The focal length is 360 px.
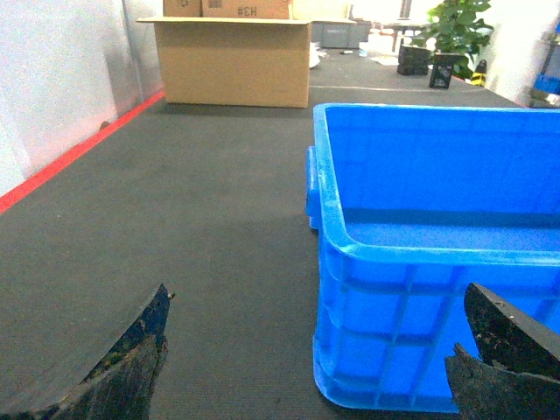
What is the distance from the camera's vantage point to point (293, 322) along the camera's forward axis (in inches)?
14.53

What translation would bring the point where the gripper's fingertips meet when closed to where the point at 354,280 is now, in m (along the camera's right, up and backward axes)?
(0.032, -0.016, -0.117)

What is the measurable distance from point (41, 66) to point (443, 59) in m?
1.381

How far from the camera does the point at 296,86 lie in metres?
1.098

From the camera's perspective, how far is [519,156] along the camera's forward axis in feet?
1.635

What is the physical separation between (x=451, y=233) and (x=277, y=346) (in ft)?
1.016

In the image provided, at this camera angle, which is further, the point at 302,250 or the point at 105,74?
the point at 105,74

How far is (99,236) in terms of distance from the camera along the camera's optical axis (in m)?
0.500

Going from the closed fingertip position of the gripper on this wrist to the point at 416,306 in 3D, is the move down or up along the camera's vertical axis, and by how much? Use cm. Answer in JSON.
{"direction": "down", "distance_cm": 3.4}

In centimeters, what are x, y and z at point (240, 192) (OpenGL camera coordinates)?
(-8.5, 4.4, -62.7)

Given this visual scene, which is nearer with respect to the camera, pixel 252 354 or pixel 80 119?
pixel 252 354

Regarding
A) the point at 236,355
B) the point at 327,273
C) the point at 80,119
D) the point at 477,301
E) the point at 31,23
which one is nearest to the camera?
the point at 477,301

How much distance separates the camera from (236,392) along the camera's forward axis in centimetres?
30.3

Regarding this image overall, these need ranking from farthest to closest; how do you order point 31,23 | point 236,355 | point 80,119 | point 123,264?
point 80,119, point 31,23, point 123,264, point 236,355

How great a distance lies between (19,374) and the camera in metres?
0.315

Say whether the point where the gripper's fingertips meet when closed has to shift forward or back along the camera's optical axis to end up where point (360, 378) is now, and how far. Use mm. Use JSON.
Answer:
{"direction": "forward", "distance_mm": 172}

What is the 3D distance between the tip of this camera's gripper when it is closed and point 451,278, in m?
0.140

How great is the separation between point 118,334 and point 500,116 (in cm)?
53.0

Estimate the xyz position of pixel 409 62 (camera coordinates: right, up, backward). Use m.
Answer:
(0.604, 0.780, -1.771)

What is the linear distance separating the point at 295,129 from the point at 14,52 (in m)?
0.602

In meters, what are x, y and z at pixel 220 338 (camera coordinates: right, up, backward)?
(-0.067, -0.119, -0.351)

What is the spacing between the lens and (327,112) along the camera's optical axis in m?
0.472

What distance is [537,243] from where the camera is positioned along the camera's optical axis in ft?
1.595

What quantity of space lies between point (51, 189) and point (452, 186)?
673 mm

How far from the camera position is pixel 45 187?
2.073 feet

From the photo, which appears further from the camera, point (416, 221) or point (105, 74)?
point (105, 74)

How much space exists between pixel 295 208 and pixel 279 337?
25.9cm
